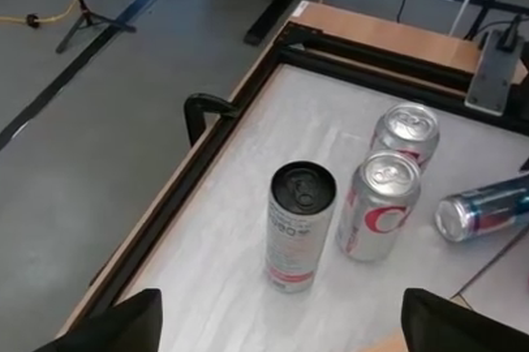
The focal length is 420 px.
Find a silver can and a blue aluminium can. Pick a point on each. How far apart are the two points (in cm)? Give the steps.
Silver can: pixel (405, 134), depth ≈ 41.5 cm
Blue aluminium can: pixel (512, 202), depth ≈ 45.2 cm
Gap across the image ≈ 14.6 cm
Depth gap = 45.2 - 41.5 = 3.7 cm
Distance = √(gap across the image² + depth gap²) = √(14.6² + 3.7²) = 15.1 cm
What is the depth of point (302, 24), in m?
0.709
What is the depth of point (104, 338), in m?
0.076
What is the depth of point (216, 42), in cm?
209.3
